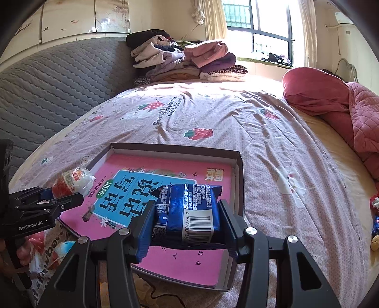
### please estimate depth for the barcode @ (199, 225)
I'd say 0.094 metres.

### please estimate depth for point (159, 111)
I'd say 0.494 metres.

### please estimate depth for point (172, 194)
I'd say 0.115 metres.

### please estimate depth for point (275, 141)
I'd say 0.318 metres.

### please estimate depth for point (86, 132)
I'd say 0.447 metres.

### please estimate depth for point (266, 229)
I'd say 0.164 metres.

